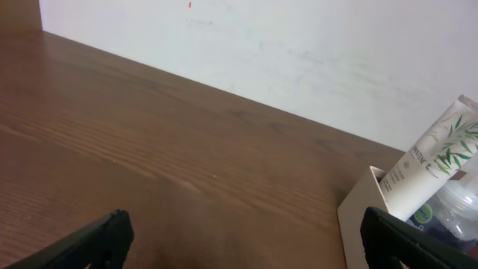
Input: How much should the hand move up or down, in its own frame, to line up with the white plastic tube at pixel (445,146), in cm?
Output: down 4.4
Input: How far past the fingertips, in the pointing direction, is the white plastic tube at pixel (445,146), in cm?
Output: 14.0
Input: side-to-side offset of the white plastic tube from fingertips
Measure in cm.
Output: right 20.4
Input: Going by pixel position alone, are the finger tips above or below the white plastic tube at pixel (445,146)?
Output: below
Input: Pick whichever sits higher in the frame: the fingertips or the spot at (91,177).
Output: the spot at (91,177)
